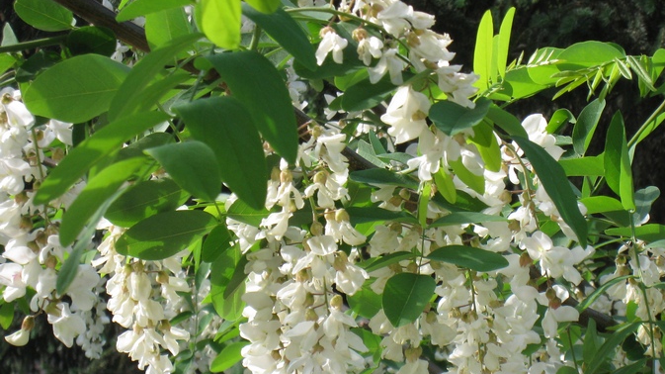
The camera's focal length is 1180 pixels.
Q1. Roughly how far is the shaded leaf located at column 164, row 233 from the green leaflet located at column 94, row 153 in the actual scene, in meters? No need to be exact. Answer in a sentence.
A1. The vector from the shaded leaf located at column 164, row 233 to the green leaflet located at column 94, row 153 has a length of 0.08 meters.

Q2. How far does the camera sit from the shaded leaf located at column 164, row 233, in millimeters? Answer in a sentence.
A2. From the viewpoint of this photo, the shaded leaf located at column 164, row 233 is 419 millimeters away.

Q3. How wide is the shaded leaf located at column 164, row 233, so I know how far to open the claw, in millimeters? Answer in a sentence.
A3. The shaded leaf located at column 164, row 233 measures 16 millimeters across.

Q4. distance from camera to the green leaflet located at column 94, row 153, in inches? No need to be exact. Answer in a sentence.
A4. From the lens, the green leaflet located at column 94, row 153 is about 13 inches away.

